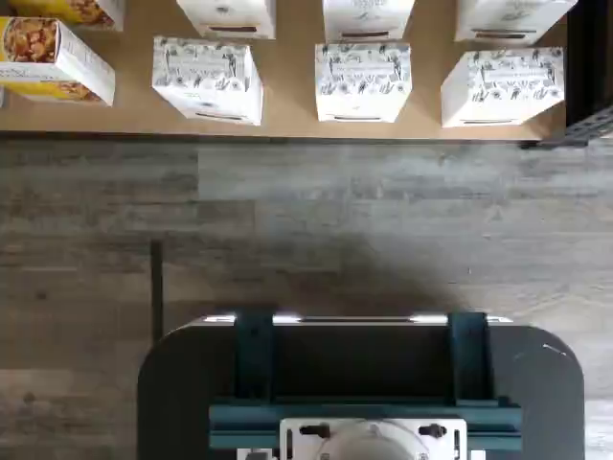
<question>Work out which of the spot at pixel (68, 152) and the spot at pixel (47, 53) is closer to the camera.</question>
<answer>The spot at pixel (47, 53).</answer>
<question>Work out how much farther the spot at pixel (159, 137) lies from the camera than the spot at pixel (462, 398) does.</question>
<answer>38.3 cm.</answer>
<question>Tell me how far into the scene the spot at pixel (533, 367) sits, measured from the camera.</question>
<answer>63.7 cm.</answer>
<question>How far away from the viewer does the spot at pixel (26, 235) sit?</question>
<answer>100.3 cm.</answer>
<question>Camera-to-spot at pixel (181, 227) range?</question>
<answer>99.6 cm.</answer>
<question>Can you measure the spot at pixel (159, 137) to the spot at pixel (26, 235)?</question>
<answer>28.5 cm.</answer>
